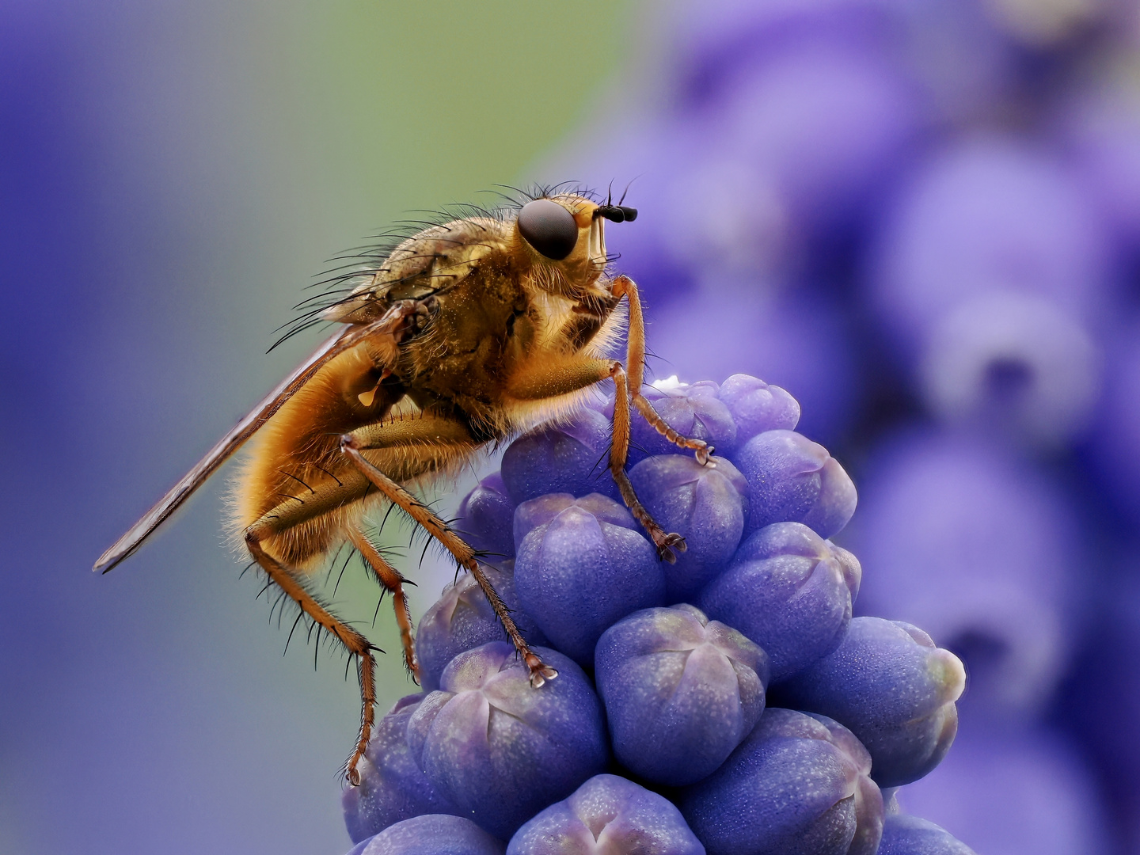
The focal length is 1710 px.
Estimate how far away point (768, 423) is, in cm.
2.8
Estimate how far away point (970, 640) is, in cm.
3.5
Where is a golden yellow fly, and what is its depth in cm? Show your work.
Pixel: (432, 403)
Edges: (104, 571), (632, 215)
Size in the image = sqrt((632 - 104)^2 + (571 - 215)^2) = 637 px
Physical size: about 1.3 cm
Depth = focal length * physical size / size in the image = 1710 * 1.3 / 637 = 3.5 cm
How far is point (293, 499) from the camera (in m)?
0.04
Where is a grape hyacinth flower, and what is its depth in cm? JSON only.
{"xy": [507, 735], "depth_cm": 2.5}
